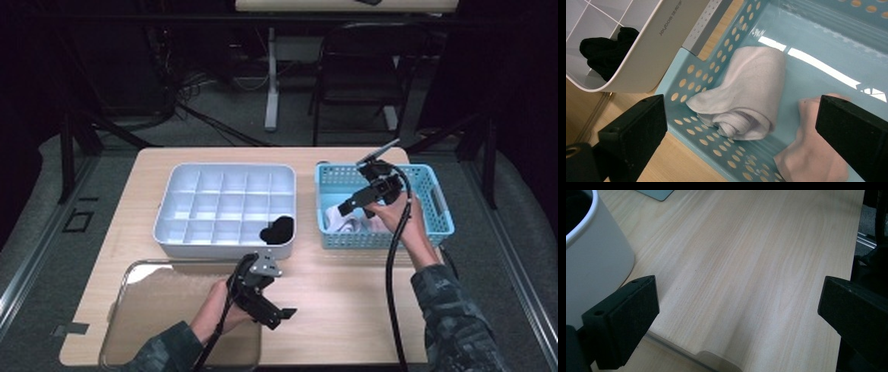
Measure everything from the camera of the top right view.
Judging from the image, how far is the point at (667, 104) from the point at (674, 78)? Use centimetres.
2.6 cm.
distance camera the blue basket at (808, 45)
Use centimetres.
19.6 cm.
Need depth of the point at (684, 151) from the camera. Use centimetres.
22.1 cm.
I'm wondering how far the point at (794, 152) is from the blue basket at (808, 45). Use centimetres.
12.4 cm.
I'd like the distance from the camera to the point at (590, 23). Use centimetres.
22.8 cm.
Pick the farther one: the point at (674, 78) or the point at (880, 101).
The point at (880, 101).
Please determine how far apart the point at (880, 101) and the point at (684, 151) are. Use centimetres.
23.5 cm.
